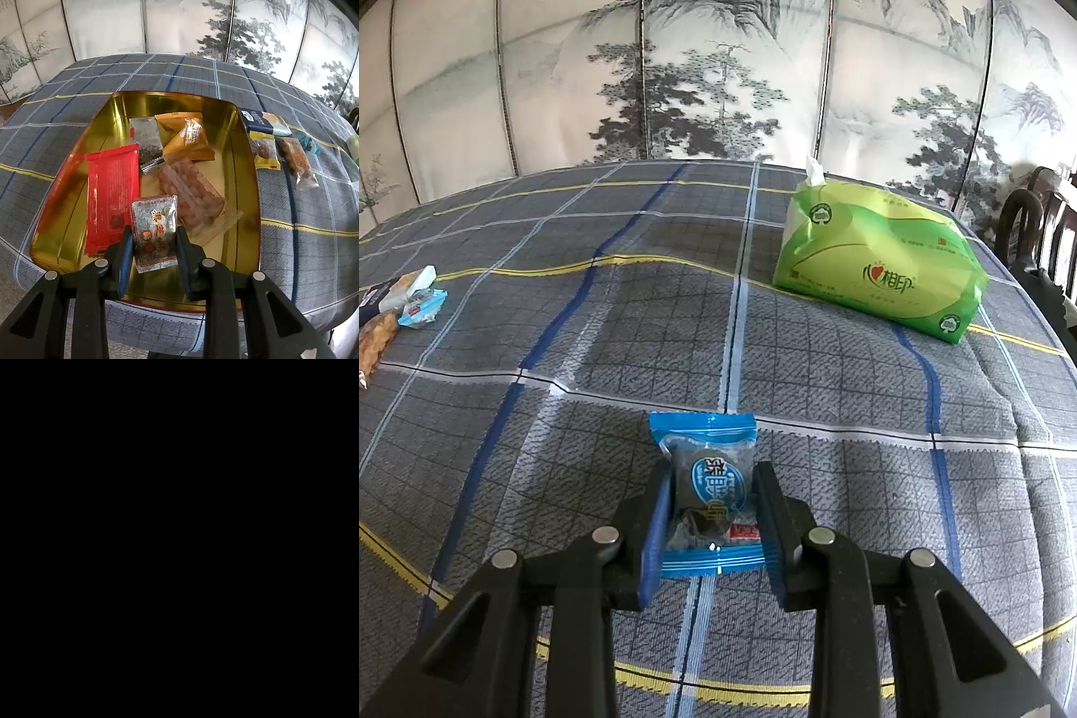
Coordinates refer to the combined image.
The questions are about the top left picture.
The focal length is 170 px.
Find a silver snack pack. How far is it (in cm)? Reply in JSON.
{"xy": [155, 231], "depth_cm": 10.8}
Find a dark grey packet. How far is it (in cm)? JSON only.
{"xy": [146, 137], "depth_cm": 19.0}
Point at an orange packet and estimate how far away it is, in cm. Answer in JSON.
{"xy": [189, 137], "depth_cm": 18.8}
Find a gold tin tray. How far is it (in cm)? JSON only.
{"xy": [247, 176], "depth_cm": 15.1}
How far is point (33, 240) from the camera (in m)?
0.11
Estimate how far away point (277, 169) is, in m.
0.19
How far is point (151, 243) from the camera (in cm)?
10.8
